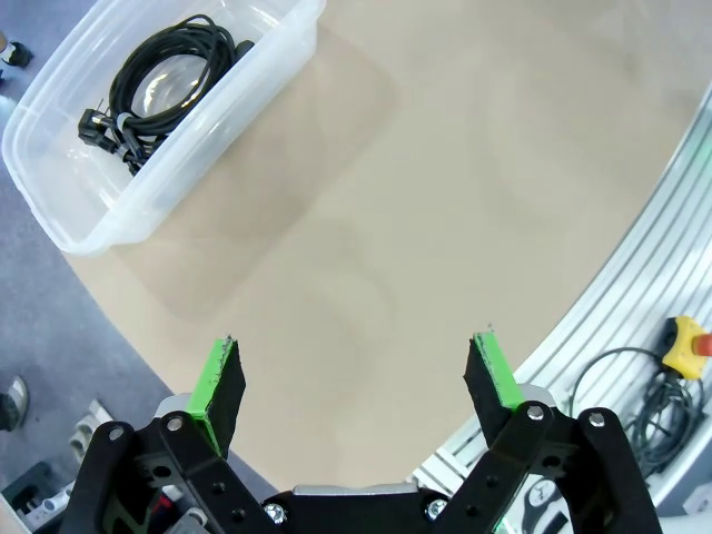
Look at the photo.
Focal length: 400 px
Q1. Camera-to-metal rail at (658, 278) range in millimetres?
A1. 514 mm

Q2. How far does the camera sit from pixel (363, 286) in millimetres?
A2. 391 mm

Q3. closest to cam between the bin at (68, 211) and pixel (282, 102)?
A3. The bin at (68, 211)

Q4. the depth at pixel (151, 41) in millimetres?
A4. 361 mm

